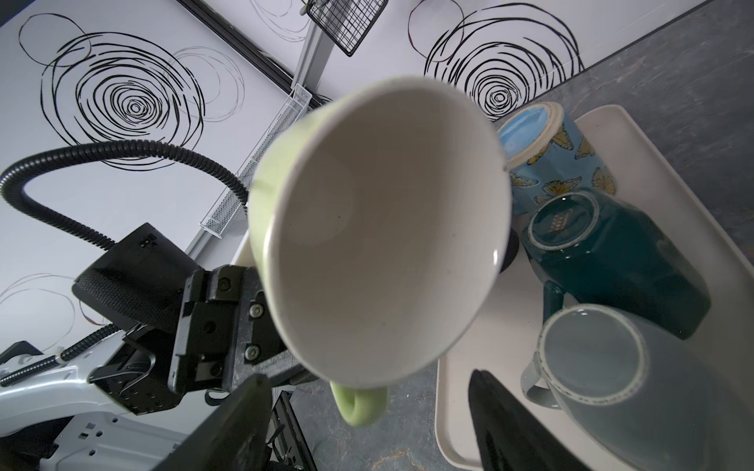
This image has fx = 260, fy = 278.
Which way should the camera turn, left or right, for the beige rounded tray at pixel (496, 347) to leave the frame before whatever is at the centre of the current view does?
left

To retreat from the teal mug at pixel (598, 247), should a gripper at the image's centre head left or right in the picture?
left

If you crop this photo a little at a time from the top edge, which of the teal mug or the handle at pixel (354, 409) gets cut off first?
the teal mug

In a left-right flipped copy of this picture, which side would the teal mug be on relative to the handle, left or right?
left

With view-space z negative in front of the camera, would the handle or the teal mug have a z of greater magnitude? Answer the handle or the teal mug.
the teal mug

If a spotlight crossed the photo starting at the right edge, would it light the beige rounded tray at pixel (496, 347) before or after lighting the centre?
before

